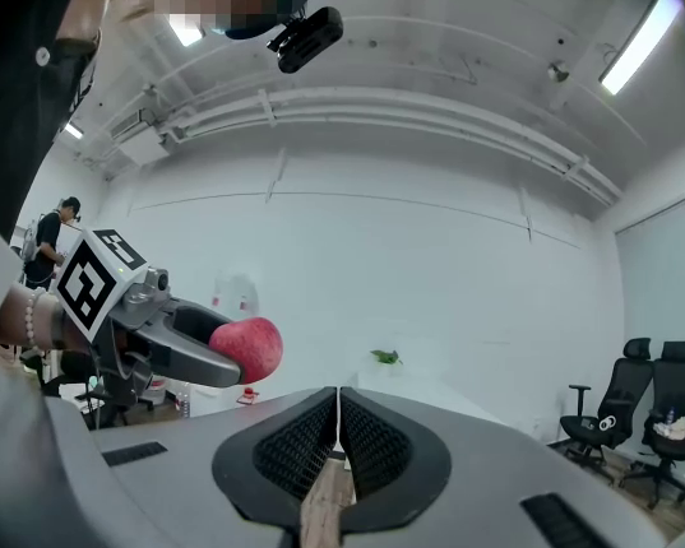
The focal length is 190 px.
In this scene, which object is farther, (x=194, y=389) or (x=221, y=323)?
(x=194, y=389)

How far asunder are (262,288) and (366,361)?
988mm

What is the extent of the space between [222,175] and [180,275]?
3.922 feet

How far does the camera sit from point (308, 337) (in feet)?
4.450

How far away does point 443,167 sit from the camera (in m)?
1.588

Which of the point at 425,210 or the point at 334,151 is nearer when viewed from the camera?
the point at 425,210

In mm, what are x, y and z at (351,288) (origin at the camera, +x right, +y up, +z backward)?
(65, -107, -1405)

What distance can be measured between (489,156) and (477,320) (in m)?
1.727

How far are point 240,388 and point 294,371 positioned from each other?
0.412 meters

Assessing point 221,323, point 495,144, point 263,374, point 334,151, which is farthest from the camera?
point 334,151

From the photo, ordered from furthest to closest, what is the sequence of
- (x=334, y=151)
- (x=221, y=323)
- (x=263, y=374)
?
1. (x=334, y=151)
2. (x=221, y=323)
3. (x=263, y=374)

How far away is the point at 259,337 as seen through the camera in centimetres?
16.7

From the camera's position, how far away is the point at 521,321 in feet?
3.865

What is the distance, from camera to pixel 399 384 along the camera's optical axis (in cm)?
104.2

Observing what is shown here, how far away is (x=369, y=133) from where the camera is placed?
1784mm

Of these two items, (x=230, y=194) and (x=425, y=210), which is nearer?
(x=425, y=210)

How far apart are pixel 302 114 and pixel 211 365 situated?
6.540 ft

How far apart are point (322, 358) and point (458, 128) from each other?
212.7 cm

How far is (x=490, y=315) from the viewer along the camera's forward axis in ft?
4.049

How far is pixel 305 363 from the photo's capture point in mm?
1310

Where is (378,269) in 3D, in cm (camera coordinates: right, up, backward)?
(26.5, 3.5, -141.6)

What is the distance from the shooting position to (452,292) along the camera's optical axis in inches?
51.74

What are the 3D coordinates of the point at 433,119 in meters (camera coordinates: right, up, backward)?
(0.706, 1.248, -1.236)
